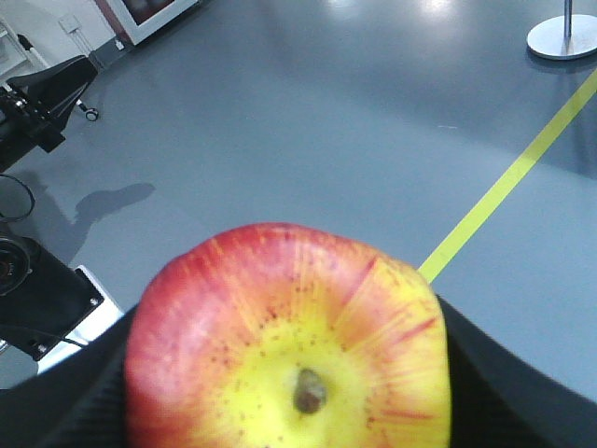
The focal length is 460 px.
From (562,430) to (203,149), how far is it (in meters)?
2.153

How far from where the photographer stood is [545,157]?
4.834 ft

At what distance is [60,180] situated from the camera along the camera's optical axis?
2353mm

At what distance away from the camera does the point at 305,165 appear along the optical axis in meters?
1.829

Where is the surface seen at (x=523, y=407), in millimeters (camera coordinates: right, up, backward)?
(34, -30, -70)

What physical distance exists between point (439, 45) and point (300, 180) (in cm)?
96.2

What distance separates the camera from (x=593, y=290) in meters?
1.142

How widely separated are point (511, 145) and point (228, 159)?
1.131 meters

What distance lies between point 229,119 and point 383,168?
92.3 centimetres

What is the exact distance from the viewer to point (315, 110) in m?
2.070

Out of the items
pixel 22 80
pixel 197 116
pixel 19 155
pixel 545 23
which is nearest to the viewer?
pixel 22 80

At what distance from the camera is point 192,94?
8.350 feet

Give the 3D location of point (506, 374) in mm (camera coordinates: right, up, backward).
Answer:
(35, -29, -79)

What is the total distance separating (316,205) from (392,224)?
0.972 feet

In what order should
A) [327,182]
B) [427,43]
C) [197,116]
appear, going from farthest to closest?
[197,116] → [427,43] → [327,182]

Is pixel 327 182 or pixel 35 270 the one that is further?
pixel 327 182

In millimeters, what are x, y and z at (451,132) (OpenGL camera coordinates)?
(557, 278, -1693)

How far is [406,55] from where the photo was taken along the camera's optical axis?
2.140 metres

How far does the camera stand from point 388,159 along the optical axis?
1.700m

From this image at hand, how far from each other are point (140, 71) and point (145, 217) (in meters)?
1.415

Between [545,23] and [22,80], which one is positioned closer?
[22,80]

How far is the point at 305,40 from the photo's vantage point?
257.0cm
